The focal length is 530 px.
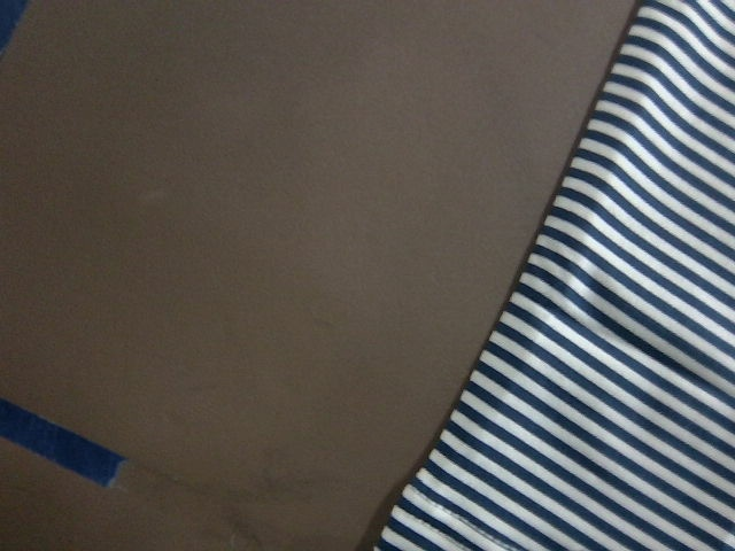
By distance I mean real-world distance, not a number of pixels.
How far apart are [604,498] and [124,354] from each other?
14.5cm

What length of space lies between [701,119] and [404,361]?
0.376 ft

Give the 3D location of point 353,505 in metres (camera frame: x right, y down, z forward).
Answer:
(-0.004, 0.065, 0.153)

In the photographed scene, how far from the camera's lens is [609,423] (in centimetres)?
15.5

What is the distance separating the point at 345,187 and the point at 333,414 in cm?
6.7

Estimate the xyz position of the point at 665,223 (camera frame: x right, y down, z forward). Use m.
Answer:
(0.088, -0.016, 0.158)

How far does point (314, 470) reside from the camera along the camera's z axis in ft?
0.506

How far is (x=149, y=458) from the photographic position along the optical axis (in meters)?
0.155

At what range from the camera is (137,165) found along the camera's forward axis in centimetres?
16.1

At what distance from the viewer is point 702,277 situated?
15.7 cm

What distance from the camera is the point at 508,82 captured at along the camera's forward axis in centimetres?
16.0

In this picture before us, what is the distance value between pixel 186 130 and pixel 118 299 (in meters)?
0.054

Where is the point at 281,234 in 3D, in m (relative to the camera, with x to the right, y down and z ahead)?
(-0.026, -0.013, 0.159)

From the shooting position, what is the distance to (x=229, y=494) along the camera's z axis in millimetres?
154

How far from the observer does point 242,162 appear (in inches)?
6.30

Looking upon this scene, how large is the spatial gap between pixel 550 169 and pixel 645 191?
29 millimetres

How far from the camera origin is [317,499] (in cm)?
15.3

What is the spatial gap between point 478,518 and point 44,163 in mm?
166
